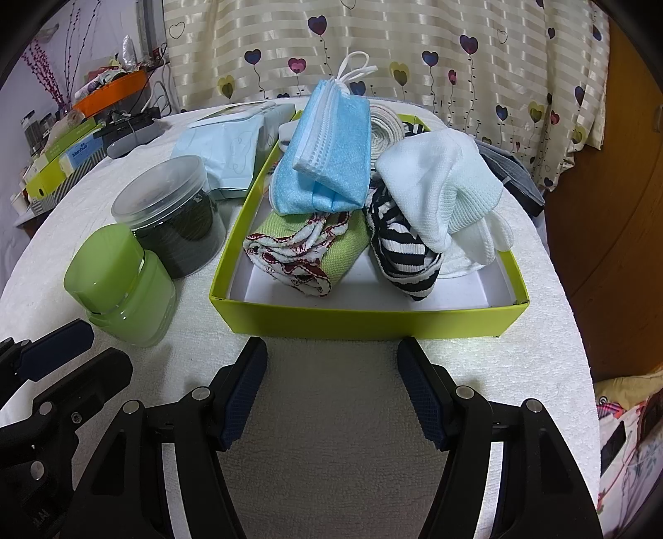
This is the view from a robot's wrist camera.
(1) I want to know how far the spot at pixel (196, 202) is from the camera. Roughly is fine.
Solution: 0.13 meters
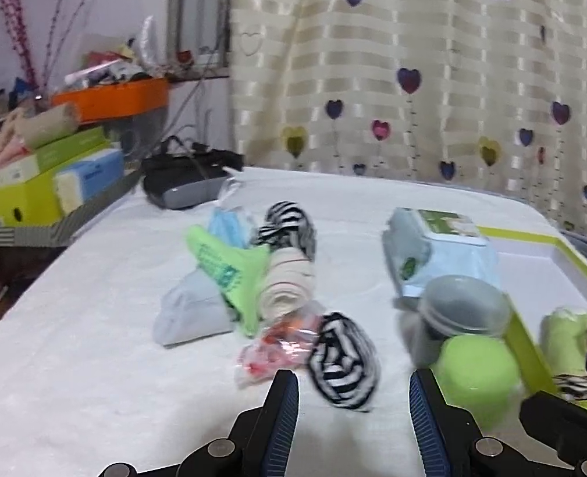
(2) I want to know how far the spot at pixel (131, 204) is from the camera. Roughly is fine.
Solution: 0.57 meters
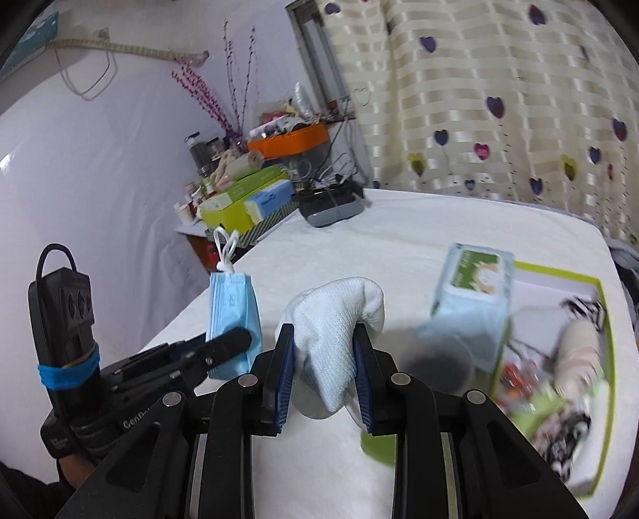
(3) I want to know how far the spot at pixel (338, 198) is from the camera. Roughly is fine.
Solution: 0.56 meters
